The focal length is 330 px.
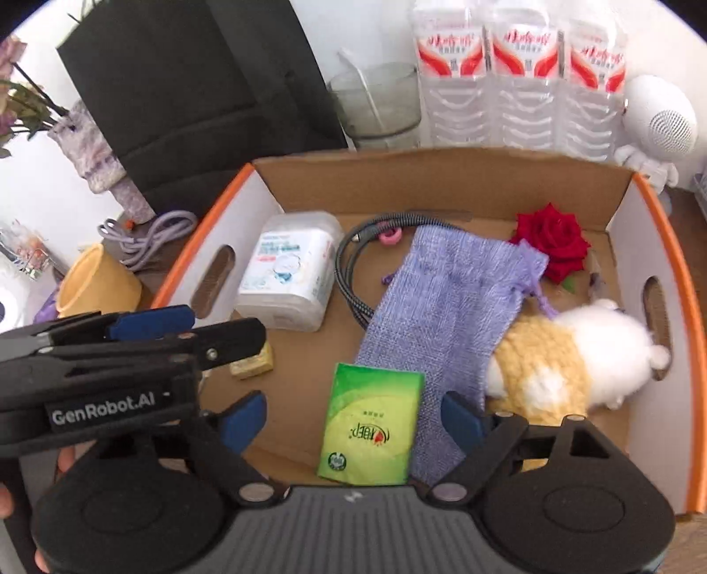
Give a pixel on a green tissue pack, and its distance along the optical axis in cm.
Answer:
(371, 433), 16.4 cm

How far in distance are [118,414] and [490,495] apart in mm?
95

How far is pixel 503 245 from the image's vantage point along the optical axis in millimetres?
169

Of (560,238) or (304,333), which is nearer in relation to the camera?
(560,238)

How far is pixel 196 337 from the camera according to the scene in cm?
11.5

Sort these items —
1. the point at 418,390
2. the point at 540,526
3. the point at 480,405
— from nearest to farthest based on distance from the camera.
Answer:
the point at 540,526
the point at 480,405
the point at 418,390

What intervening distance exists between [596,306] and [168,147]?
0.409 meters

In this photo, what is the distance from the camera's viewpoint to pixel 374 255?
26.1 centimetres

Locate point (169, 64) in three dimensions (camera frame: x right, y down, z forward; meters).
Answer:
(-0.163, -0.224, 0.188)

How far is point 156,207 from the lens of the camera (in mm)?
378

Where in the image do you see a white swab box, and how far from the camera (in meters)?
(290, 272), 0.221 meters

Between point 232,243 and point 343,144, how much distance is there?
0.618ft

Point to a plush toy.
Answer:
(570, 358)

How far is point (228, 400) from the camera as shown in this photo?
231 mm

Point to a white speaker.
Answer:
[659, 124]

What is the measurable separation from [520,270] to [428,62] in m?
0.194

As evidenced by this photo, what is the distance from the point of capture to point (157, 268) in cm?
35.6

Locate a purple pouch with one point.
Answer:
[455,300]

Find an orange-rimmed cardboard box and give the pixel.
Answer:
(650,197)

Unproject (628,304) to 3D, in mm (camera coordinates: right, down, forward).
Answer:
(194, -10, 174)

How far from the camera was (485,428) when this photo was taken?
0.091 metres

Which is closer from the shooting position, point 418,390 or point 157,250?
point 418,390

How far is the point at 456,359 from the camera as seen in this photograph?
16.5cm
